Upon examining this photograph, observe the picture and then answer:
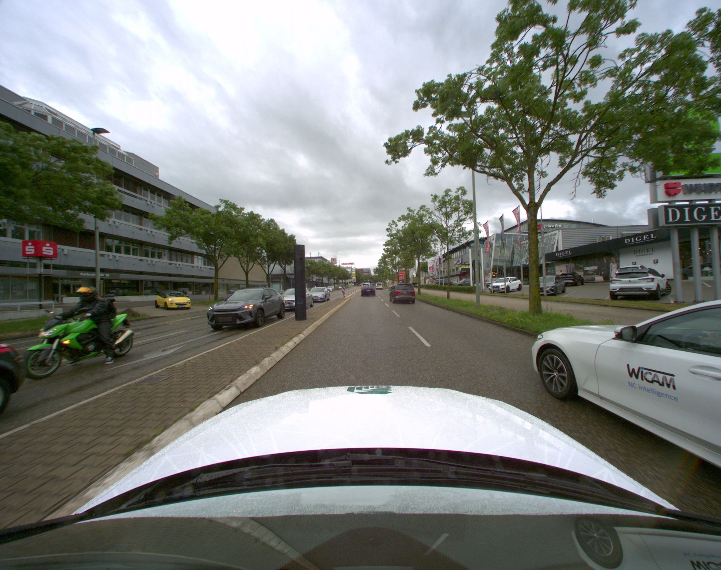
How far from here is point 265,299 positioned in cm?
1097

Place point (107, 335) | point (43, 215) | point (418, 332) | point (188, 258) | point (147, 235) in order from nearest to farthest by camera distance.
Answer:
point (107, 335), point (418, 332), point (43, 215), point (147, 235), point (188, 258)

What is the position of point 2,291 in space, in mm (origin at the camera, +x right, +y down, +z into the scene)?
(-30164, 682, 22399)

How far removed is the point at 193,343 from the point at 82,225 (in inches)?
409

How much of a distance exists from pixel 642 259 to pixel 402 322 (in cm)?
2933

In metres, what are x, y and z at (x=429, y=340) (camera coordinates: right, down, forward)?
(1.72, 1.50, 7.25)

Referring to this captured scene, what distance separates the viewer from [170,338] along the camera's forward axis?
8717mm

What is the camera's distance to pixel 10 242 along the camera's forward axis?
21.8 metres

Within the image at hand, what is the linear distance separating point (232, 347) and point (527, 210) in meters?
9.91

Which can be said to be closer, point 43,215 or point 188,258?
point 43,215

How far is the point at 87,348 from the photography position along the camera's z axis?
550 cm

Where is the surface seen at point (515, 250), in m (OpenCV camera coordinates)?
(29.12, -6.30, 52.59)

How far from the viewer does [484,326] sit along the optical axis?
9.50 meters

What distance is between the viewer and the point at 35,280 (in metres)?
25.0

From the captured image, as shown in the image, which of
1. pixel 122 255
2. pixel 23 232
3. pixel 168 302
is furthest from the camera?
pixel 122 255

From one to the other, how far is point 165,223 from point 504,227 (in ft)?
99.7

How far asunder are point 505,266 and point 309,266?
54.7 m

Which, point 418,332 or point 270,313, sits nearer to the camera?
point 418,332

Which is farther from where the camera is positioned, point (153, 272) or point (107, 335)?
point (153, 272)

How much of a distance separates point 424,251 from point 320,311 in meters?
18.8

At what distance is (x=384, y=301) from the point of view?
24.1 metres

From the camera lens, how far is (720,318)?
2.07m

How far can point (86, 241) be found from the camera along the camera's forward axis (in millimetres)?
28829
